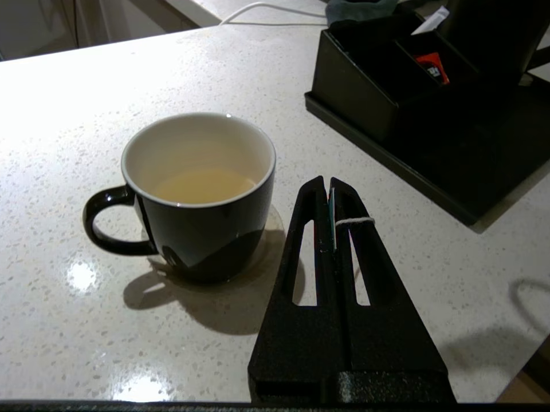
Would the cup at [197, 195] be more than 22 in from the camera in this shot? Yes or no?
No.

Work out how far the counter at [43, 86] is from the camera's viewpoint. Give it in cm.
44.4

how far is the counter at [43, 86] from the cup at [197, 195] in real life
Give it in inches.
12.5

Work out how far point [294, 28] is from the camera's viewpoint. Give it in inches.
24.9

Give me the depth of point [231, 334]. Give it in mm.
249

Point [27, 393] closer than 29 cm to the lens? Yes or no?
Yes.

